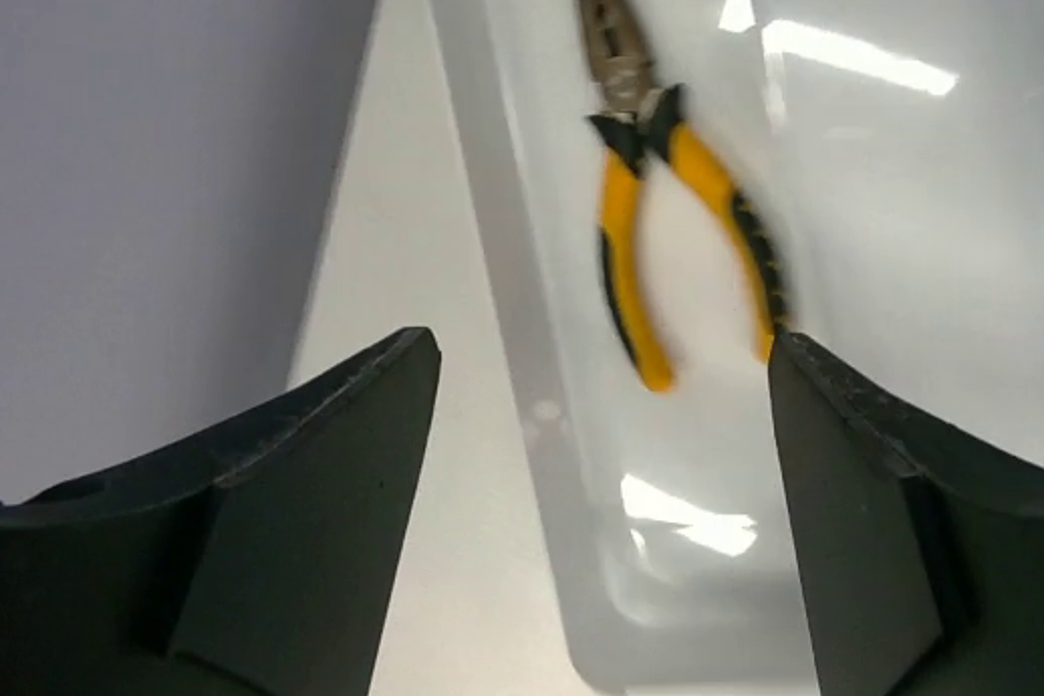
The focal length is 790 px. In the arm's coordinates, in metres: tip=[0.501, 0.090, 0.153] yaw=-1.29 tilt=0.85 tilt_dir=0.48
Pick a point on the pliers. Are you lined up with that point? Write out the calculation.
Pliers: at (633, 126)
Spot straight below the gripper: (692, 290)
Offset right in the image ≈ -0.019 m
Offset up in the image ≈ 0.056 m
Image right, in the arm's axes = (cos(yaw), sin(yaw)) = (cos(-1.29), sin(-1.29)) = (0.277, -0.961)
Image up, in the arm's axes = (-sin(yaw), cos(yaw)) = (0.961, 0.277)
Move = offset right × image right + offset up × image up = -0.019 × (0.277, -0.961) + 0.056 × (0.961, 0.277) = (0.049, 0.034) m
Goal = tip + move = (0.501, 0.090) + (0.049, 0.034) = (0.550, 0.124) m
Length of the move = √(0.049² + 0.034²) = 0.060 m
Lined up (within 0.02 m)? 0.060 ≥ 0.02, so no
